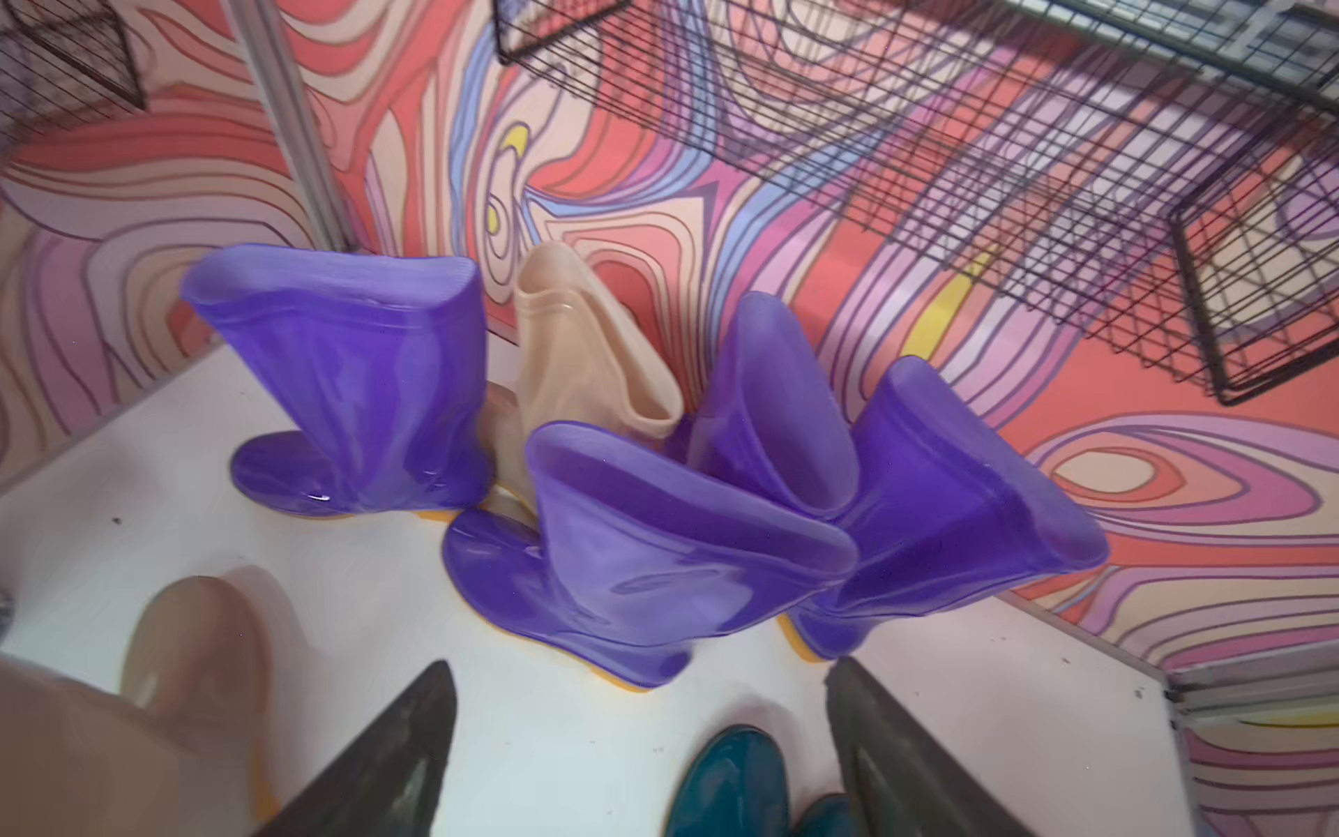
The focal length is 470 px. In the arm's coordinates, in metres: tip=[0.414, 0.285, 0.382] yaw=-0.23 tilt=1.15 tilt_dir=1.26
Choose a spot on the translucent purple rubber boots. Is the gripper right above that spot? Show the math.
Translucent purple rubber boots: pixel (651, 549)
Spot straight below the gripper: (563, 787)
Gap right in the image ≈ 0.022 m
Gap up in the image ≈ 0.081 m
Image right, in the arm's axes = (cos(yaw), sin(yaw)) = (cos(-0.23), sin(-0.23)) = (0.974, -0.228)
Image up, in the arm's axes = (-sin(yaw), cos(yaw)) = (0.228, 0.974)
Move = gap right · image right + gap up · image up = 0.022 · (0.974, -0.228) + 0.081 · (0.228, 0.974) = (0.040, 0.074) m
Goal = tip + move = (0.414, 0.285) + (0.040, 0.074) = (0.454, 0.359) m
Length of the move = √(0.040² + 0.074²) = 0.084 m
Lined up (within 0.02 m)? 0.084 ≥ 0.02, so no
